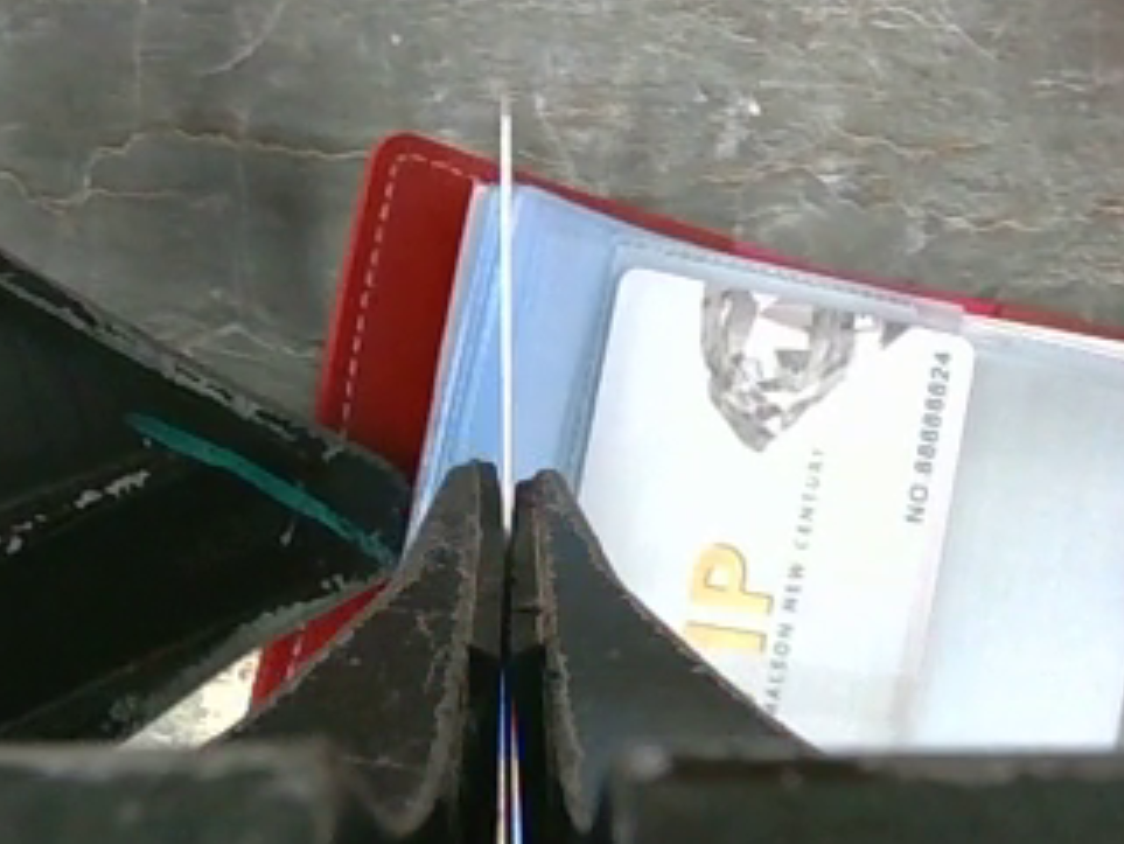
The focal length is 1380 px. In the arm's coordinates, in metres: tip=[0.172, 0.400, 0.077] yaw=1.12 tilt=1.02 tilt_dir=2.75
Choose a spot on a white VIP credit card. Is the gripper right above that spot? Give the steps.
White VIP credit card: pixel (768, 464)
Where the gripper would land: (547, 513)
Gap right in the image ≈ 0.033 m
Gap up in the image ≈ 0.006 m
Image right, in the arm's axes = (cos(yaw), sin(yaw)) = (cos(1.12), sin(1.12)) = (0.436, 0.900)
Image up, in the arm's axes = (-sin(yaw), cos(yaw)) = (-0.900, 0.436)
Move = gap right × image right + gap up × image up = 0.033 × (0.436, 0.900) + 0.006 × (-0.900, 0.436) = (0.009, 0.032) m
New position = tip + move = (0.172, 0.400) + (0.009, 0.032) = (0.181, 0.432) m
Length of the move = √(0.009² + 0.032²) = 0.033 m
Lined up (within 0.02 m)? 0.033 ≥ 0.02, so no
